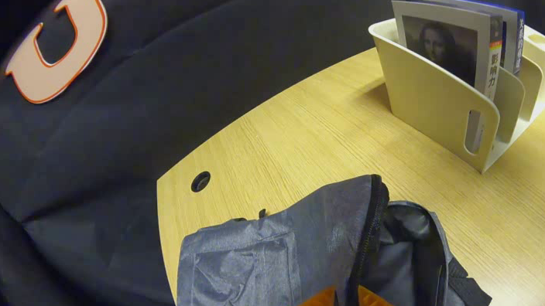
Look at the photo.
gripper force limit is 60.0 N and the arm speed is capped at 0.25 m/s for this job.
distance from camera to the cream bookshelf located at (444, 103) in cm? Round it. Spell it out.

Twenty-six centimetres.

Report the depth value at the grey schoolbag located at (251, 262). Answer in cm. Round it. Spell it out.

Thirty centimetres.

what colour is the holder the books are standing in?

the holder is cream.

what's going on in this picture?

a grey fabric bag lies on a light wooden table near a divided holder with books in it, with dark cloth behind the table.

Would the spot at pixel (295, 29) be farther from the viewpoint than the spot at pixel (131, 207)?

No.

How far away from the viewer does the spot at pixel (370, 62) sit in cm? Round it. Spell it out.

Fifty-nine centimetres.

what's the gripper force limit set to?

60.0 N

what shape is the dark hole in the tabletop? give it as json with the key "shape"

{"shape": "round"}

